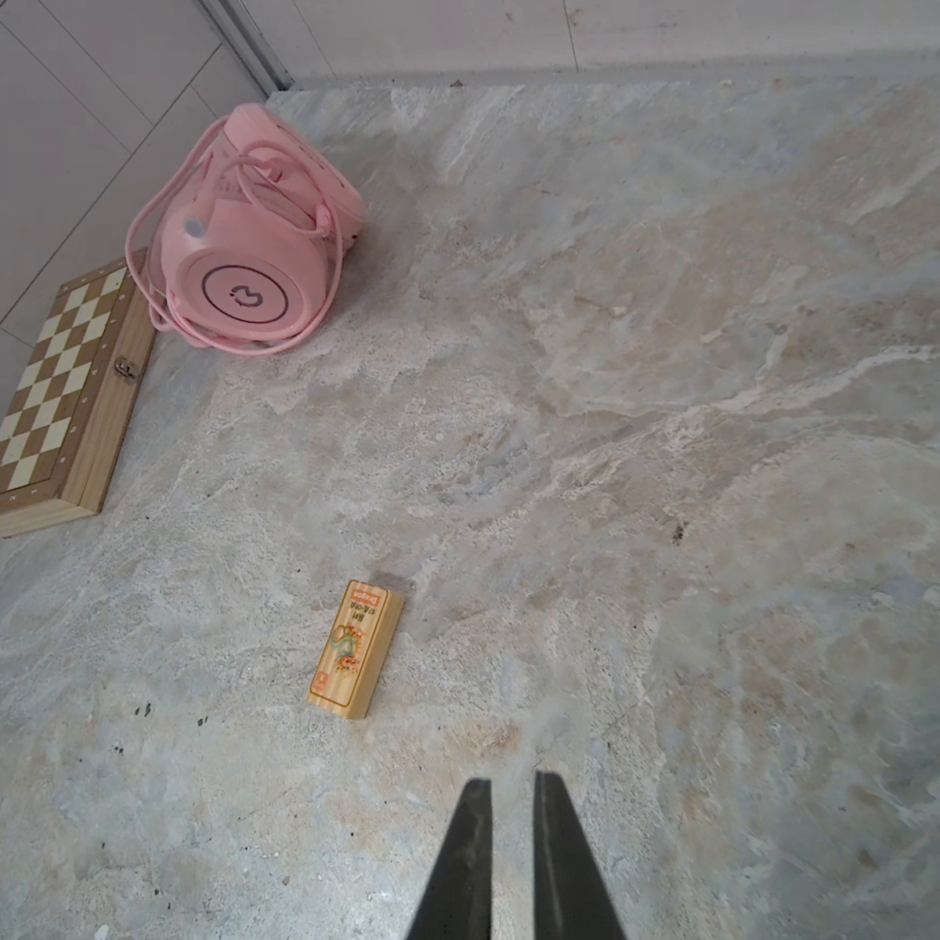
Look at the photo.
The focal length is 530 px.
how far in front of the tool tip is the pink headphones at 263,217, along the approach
30cm
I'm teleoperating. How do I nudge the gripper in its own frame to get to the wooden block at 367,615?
7cm left, then 8cm down, then 15cm forward
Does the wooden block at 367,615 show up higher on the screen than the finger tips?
yes
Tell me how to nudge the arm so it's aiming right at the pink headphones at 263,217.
14cm left, then 9cm up
